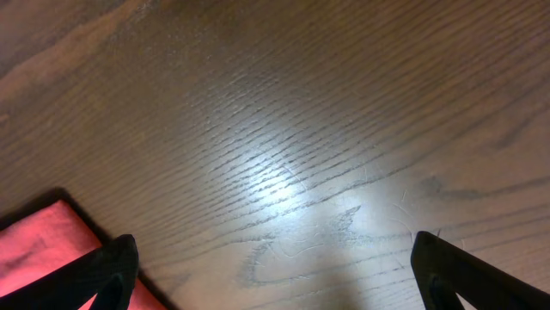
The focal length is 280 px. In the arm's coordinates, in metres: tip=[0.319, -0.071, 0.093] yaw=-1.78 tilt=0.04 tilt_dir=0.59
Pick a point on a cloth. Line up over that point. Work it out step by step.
Cloth: pixel (50, 238)
Going straight down, the gripper lands at: (277, 144)
Offset right in the image ≈ -0.183 m
Offset up in the image ≈ -0.082 m
Image right, in the arm's axes = (cos(yaw), sin(yaw)) = (cos(-1.78), sin(-1.78)) = (-0.208, -0.978)
Image up, in the arm's axes = (-sin(yaw), cos(yaw)) = (0.978, -0.208)
Move = offset right × image right + offset up × image up = -0.183 × (-0.208, -0.978) + (-0.082) × (0.978, -0.208) = (-0.042, 0.196) m
Target = tip + move = (0.319, -0.071) + (-0.042, 0.196) = (0.277, 0.125) m
Length of the move = √((-0.042)² + 0.196²) = 0.200 m
Already lined up (within 0.02 m)? 0.200 ≥ 0.02, so no
